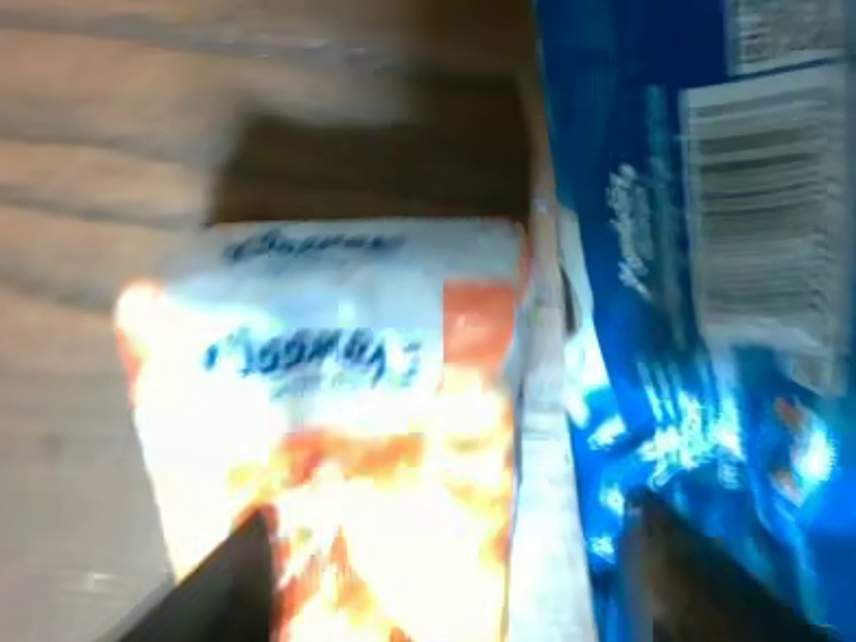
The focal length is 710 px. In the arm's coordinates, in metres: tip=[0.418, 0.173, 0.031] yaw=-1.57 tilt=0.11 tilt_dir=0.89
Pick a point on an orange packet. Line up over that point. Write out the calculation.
Orange packet: pixel (357, 411)
Where the gripper would land: (438, 539)
Gap right in the picture ~ -0.011 m
Gap up in the picture ~ 0.020 m
Picture right, in the arm's axes = (cos(yaw), sin(yaw)) = (cos(-1.57), sin(-1.57)) = (0.001, -1.000)
Picture up, in the arm's axes = (-sin(yaw), cos(yaw)) = (1.000, 0.001)
Move = gap right * picture right + gap up * picture up = -0.011 * (0.001, -1.000) + 0.020 * (1.000, 0.001) = (0.020, 0.011) m
Target = tip + move = (0.418, 0.173) + (0.020, 0.011) = (0.438, 0.184) m
Length of the move = sqrt(0.020**2 + 0.011**2) = 0.023 m
Lined up before moving (within 0.02 m)? 0.023 >= 0.02, so no
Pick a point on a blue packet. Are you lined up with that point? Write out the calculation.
Blue packet: pixel (621, 236)
Where the gripper would land: (438, 539)
Gap right in the picture ~ 0.023 m
Gap up in the picture ~ 0.039 m
Picture right, in the arm's axes = (cos(yaw), sin(yaw)) = (cos(-1.57), sin(-1.57)) = (0.001, -1.000)
Picture up, in the arm's axes = (-sin(yaw), cos(yaw)) = (1.000, 0.001)
Move = gap right * picture right + gap up * picture up = 0.023 * (0.001, -1.000) + 0.039 * (1.000, 0.001) = (0.039, -0.023) m
Target = tip + move = (0.418, 0.173) + (0.039, -0.023) = (0.457, 0.150) m
Length of the move = sqrt(0.039**2 + (-0.023)**2) = 0.045 m
Lined up (within 0.02 m)? 0.045 >= 0.02, so no
